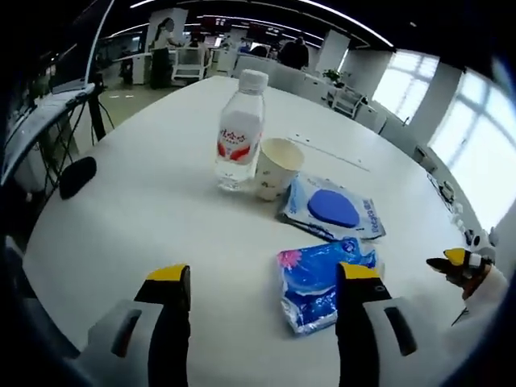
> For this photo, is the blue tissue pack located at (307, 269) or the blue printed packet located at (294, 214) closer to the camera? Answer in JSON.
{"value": "blue tissue pack"}
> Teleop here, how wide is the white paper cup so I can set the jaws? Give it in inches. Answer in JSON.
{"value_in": 2.2}
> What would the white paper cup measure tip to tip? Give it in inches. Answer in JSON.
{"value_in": 3.8}
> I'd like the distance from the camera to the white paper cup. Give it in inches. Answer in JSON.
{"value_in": 9.7}
